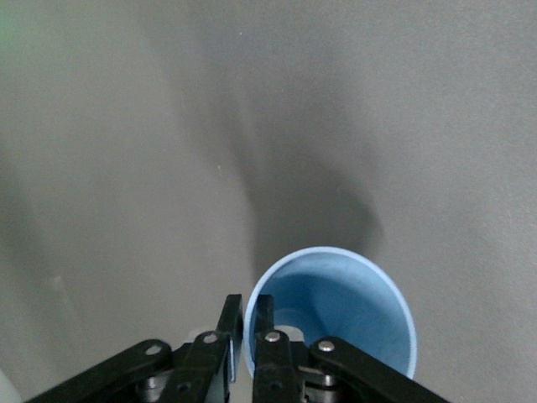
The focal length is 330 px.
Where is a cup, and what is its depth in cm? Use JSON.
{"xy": [329, 291], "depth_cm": 18.7}
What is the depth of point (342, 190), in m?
0.206
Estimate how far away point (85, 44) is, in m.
0.268
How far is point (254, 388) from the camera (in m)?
0.086
